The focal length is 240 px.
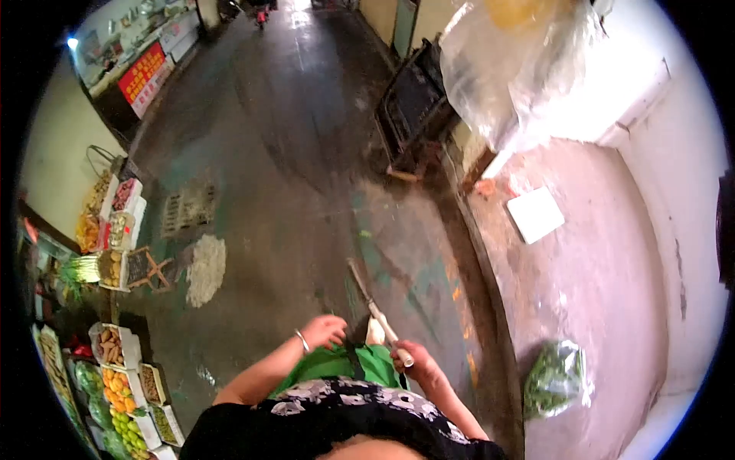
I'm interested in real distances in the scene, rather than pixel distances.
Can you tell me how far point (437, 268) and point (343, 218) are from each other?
63.9 cm

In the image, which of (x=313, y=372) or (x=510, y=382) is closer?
(x=313, y=372)

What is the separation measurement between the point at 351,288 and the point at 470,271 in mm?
725

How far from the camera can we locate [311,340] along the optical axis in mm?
463

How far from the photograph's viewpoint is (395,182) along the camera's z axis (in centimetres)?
153.9

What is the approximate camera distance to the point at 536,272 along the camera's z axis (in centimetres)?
125.9

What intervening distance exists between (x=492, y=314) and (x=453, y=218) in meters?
0.66

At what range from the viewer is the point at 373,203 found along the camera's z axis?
4.832 ft

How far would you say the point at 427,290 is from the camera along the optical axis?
51.39 inches

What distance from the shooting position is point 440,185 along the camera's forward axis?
1.54 meters

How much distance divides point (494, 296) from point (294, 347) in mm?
1199

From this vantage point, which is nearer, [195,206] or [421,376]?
[421,376]

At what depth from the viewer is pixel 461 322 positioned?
1240 millimetres

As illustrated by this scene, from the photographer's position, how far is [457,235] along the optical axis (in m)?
1.42

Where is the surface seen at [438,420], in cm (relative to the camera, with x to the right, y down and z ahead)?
(8.0, 24.6, 22.3)

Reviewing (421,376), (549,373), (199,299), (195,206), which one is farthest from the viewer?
(195,206)

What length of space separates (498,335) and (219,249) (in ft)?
5.99

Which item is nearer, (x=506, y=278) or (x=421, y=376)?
(x=421, y=376)

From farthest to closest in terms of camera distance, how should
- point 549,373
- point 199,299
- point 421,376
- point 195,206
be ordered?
point 195,206 > point 199,299 > point 549,373 > point 421,376

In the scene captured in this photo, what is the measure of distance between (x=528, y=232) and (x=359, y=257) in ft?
3.65

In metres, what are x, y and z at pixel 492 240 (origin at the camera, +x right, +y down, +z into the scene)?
(0.705, 0.060, 1.310)

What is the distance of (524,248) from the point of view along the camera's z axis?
1.30 meters

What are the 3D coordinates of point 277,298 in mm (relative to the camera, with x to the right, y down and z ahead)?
(-589, 401, 1267)
